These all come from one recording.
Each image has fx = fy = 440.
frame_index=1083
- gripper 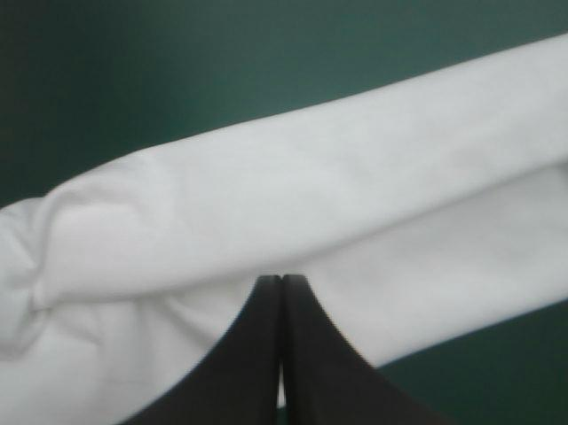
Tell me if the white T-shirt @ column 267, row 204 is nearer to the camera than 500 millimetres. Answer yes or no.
yes
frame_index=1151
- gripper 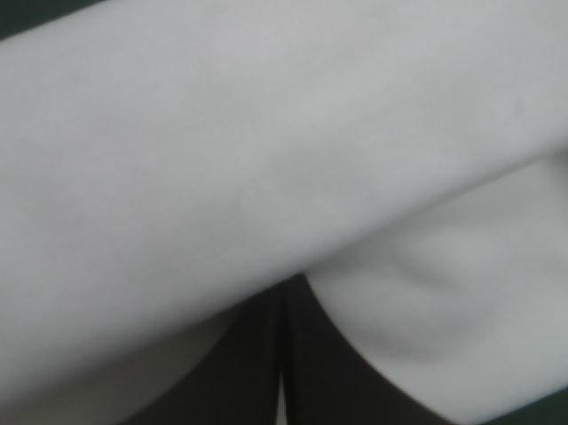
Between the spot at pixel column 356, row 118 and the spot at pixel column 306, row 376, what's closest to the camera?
the spot at pixel column 306, row 376
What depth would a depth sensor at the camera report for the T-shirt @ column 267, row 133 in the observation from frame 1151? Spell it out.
ninety-five millimetres
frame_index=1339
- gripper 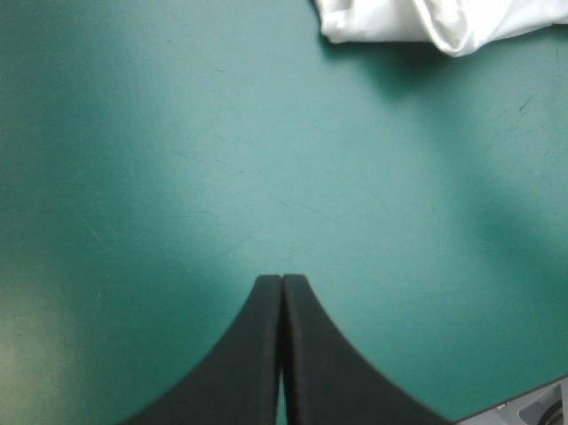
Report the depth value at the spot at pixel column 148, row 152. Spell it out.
three hundred thirty-seven millimetres
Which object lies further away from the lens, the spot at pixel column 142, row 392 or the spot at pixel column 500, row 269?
the spot at pixel column 500, row 269
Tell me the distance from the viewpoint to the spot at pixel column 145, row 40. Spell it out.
three hundred forty-four millimetres
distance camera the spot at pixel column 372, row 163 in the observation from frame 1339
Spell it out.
three hundred sixty-three millimetres
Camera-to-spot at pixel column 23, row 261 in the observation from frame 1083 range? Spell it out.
two hundred forty-six millimetres
